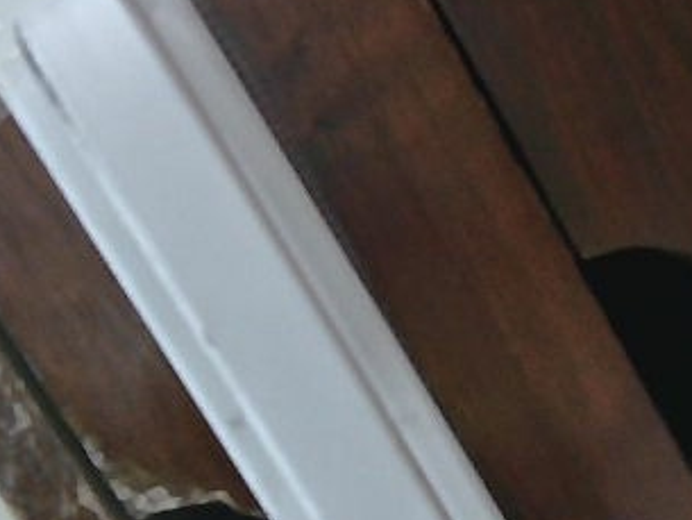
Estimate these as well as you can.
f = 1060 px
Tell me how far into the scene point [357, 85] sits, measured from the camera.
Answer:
about 15.9 cm
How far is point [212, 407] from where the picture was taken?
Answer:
about 14.5 cm
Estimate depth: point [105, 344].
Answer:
about 15.6 cm
